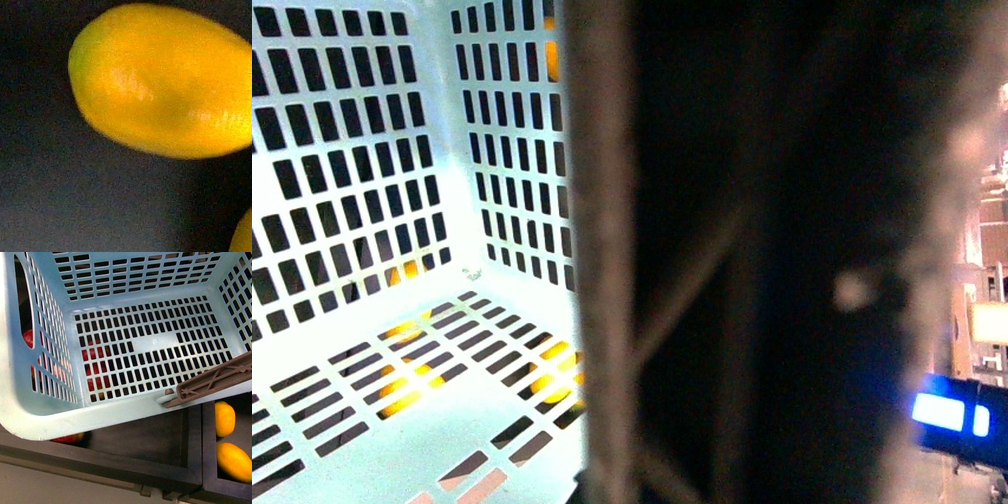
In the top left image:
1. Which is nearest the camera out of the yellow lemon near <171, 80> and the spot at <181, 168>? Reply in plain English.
Between the yellow lemon near <171, 80> and the spot at <181, 168>, the one closer to the camera is the yellow lemon near <171, 80>.
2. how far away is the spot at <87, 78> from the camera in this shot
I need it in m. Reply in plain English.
In this image, the depth of the spot at <87, 78> is roughly 0.149 m.
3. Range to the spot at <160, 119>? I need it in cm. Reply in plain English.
The distance from the camera to the spot at <160, 119> is 14.3 cm.
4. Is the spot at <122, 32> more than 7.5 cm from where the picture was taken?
Yep.
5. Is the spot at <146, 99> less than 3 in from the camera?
Nope.
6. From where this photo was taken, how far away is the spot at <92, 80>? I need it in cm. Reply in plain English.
In this image, the depth of the spot at <92, 80> is roughly 14.7 cm.
